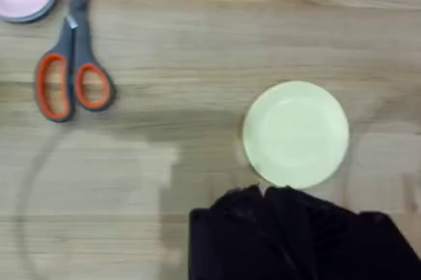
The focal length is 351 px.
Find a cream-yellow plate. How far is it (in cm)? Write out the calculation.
Position in the image: (296, 134)
Endpoints: (241, 135), (350, 135)
Apparent span = 350 − 241 = 109 px
Actual span ≈ 11.8 cm
Distance from the camera = focal length × actual span ÷ apparent span = 351 × 11.8 ÷ 109 = 38.0 cm
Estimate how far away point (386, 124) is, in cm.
39.2
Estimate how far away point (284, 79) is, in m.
0.38
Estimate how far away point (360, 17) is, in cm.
38.6
